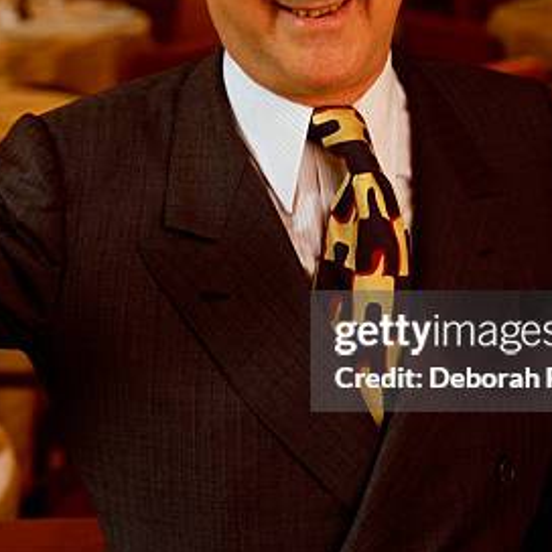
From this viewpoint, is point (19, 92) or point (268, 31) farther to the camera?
point (19, 92)

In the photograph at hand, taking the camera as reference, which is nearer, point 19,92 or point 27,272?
point 27,272

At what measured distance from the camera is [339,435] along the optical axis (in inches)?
53.7

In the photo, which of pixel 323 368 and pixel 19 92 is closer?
pixel 323 368

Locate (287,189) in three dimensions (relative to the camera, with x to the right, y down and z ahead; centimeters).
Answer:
(1, -6, 142)

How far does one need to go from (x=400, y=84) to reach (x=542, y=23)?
5477 mm

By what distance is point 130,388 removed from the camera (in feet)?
4.49

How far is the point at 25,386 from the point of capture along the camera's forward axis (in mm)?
3855

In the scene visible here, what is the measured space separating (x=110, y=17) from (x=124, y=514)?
5.64 m

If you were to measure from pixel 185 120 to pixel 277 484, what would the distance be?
28 centimetres

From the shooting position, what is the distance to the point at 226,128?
1417mm

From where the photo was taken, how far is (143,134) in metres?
1.43

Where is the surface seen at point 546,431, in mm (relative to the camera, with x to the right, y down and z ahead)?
(212, 121, 1519)

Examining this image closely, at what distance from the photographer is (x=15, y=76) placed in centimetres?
643

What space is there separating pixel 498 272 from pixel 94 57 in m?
5.23

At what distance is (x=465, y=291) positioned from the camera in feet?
4.72

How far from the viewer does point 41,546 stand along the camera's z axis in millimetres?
2081

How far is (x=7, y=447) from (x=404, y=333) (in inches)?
61.0

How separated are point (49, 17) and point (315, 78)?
18.5 feet

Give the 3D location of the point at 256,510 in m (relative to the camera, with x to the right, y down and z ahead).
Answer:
(-0.01, 0.16, 1.36)

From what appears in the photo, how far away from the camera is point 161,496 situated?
136cm
